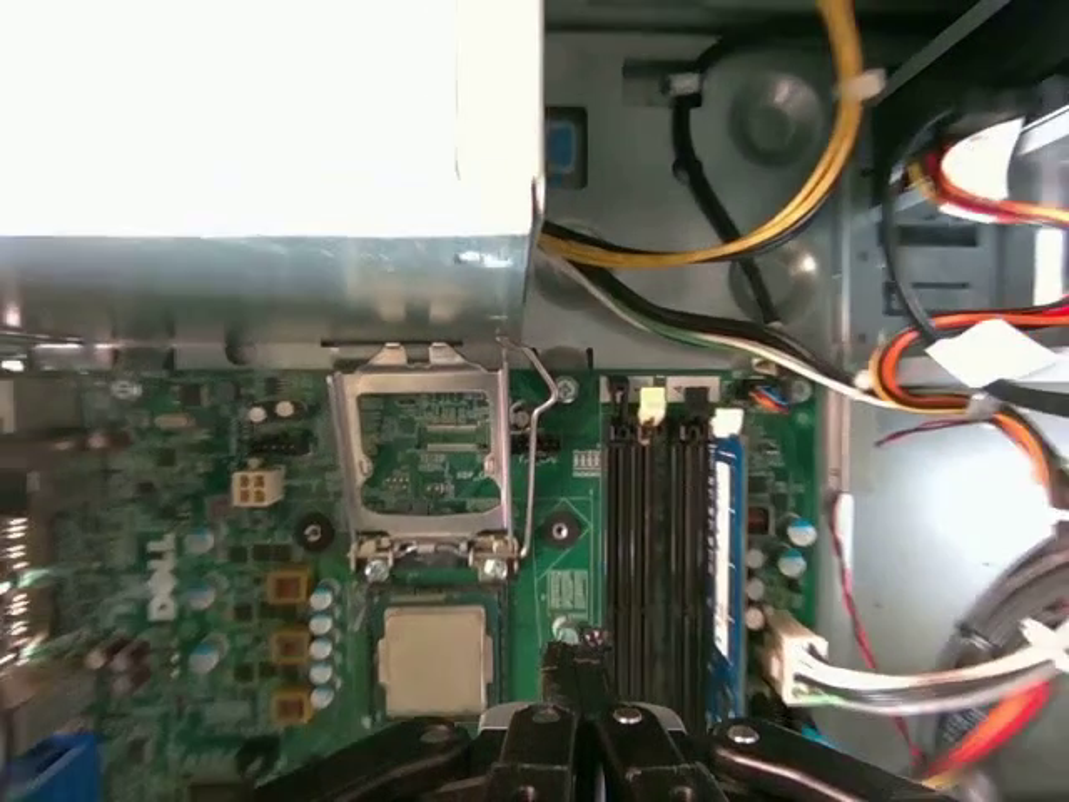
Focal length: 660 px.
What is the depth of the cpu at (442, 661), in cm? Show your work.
Actual size ≈ 3.4 cm
Edges: (378, 661), (490, 661)
Size in pixels = 490 − 378 = 112 px
Distance from the camera = focal length × actual size / size in pixels = 660 × 3.4 / 112 = 20.0 cm
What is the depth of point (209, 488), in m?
0.201
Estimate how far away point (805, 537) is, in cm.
19.9
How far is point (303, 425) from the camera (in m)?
0.201
